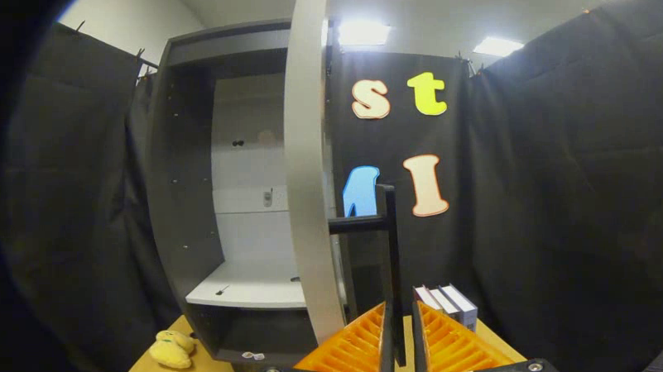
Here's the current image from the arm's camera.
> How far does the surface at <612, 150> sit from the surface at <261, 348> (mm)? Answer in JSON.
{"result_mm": 1225}
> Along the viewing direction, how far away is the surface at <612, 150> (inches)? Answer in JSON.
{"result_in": 19.9}
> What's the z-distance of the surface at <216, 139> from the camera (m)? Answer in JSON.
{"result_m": 0.734}
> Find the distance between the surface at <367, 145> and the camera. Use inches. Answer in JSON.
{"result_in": 65.2}
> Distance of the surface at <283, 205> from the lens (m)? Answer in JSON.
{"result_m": 0.745}
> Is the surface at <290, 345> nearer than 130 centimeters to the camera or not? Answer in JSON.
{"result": true}
